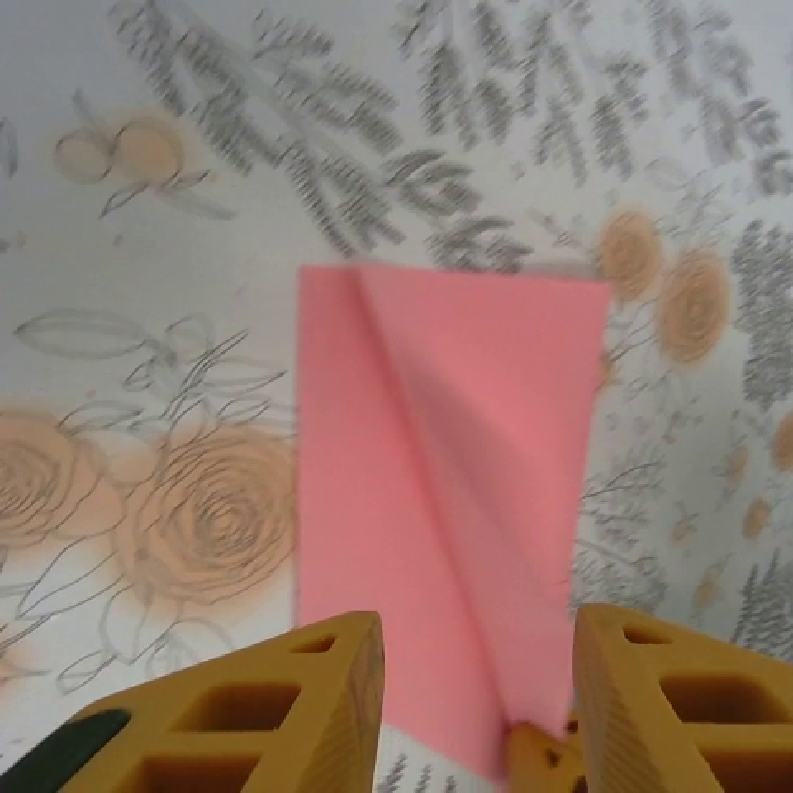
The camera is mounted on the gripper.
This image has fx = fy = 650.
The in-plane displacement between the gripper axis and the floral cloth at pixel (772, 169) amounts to 0.11 metres right and 0.04 metres up.
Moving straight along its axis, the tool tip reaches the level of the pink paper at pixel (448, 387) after 0.09 metres.
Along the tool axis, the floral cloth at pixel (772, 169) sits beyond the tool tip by 0.19 metres.
